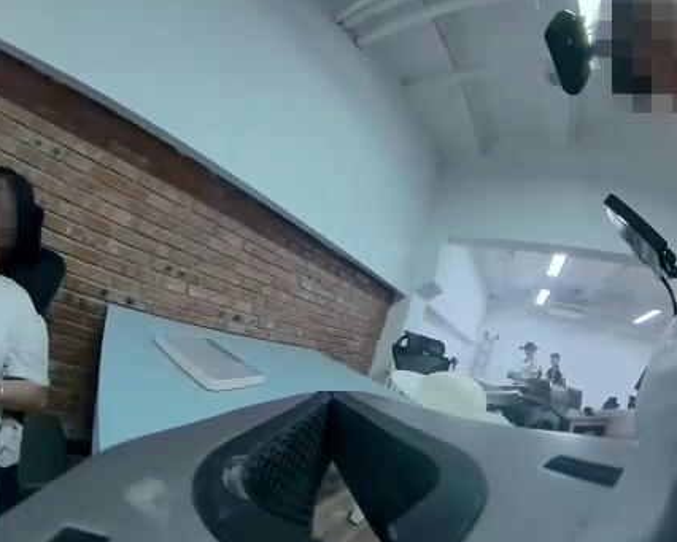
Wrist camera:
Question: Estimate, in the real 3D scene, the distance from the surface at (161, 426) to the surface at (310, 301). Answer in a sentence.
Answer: The Euclidean distance from the surface at (161, 426) to the surface at (310, 301) measures 124.3 cm.

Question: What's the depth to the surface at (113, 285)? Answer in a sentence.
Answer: The depth of the surface at (113, 285) is 71.5 cm.

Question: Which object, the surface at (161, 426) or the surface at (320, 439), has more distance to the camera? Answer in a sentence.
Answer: Of the surface at (161, 426) and the surface at (320, 439), the one farther from the camera is the surface at (161, 426).

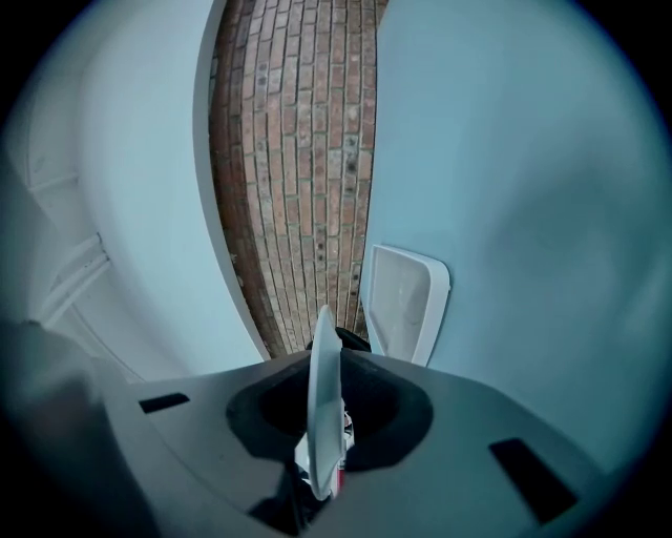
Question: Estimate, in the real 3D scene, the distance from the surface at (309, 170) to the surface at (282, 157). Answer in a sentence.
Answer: The Euclidean distance from the surface at (309, 170) to the surface at (282, 157) measures 12.0 cm.

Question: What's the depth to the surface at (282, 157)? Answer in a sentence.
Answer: The depth of the surface at (282, 157) is 52.7 cm.

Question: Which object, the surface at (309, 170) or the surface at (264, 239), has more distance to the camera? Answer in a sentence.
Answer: Of the surface at (309, 170) and the surface at (264, 239), the one farther from the camera is the surface at (264, 239).

